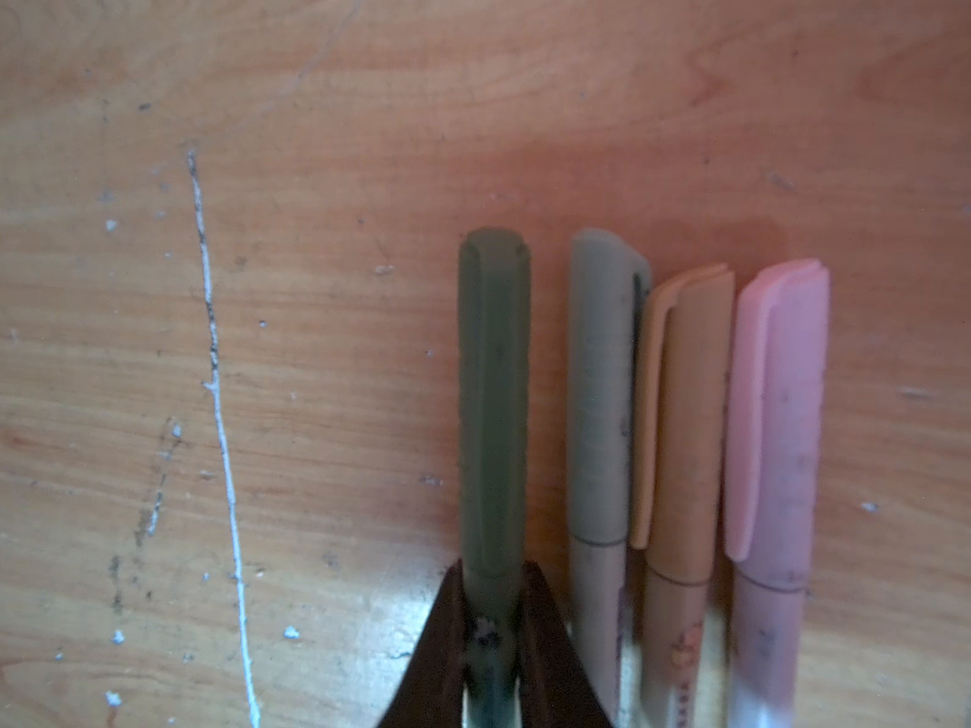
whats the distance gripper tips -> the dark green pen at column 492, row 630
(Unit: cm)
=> 1.8 cm.
